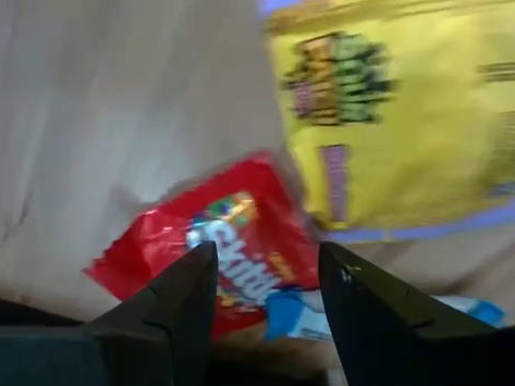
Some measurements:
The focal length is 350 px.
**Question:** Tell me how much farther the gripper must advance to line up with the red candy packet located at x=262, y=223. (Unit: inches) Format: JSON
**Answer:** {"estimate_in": 0.4}

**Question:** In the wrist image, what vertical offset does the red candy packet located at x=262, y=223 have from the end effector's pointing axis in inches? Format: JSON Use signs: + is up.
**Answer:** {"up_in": 0.3}

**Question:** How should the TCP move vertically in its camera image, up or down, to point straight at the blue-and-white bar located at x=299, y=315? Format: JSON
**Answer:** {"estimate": "down"}

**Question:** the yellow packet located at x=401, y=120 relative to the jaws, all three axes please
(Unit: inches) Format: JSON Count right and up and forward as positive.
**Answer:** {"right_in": 1.1, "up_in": 1.7, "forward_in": -0.5}

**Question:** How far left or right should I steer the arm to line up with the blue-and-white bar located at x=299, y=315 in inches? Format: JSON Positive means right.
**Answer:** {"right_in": 0.6}

